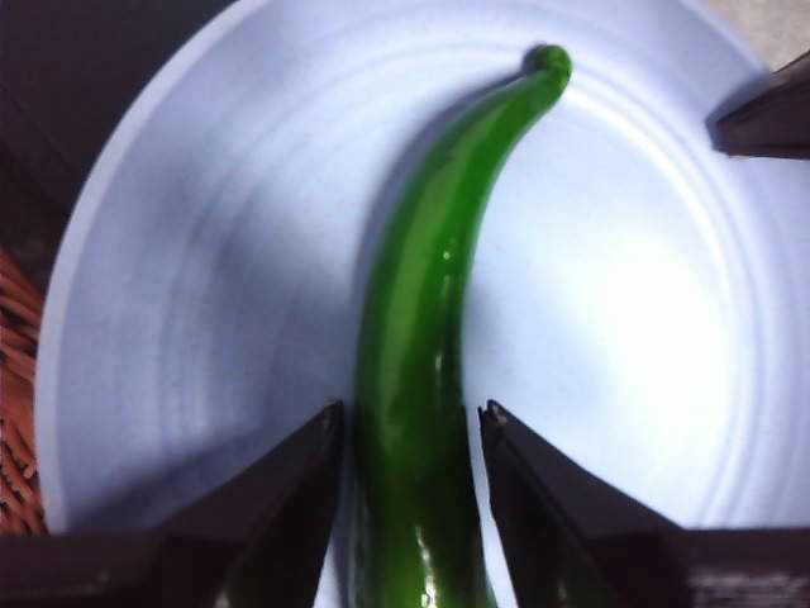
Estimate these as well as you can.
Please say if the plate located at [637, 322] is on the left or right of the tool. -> right
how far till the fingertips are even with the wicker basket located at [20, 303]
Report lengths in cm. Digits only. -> 2.8
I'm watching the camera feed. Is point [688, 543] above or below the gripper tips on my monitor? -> below
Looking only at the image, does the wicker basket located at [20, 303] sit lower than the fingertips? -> no
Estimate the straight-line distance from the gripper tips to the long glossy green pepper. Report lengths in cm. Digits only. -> 2.9
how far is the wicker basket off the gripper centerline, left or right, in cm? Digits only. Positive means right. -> -10.4
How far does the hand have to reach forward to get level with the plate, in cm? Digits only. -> 4.9
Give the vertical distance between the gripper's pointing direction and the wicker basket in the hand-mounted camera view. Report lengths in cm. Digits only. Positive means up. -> 1.9
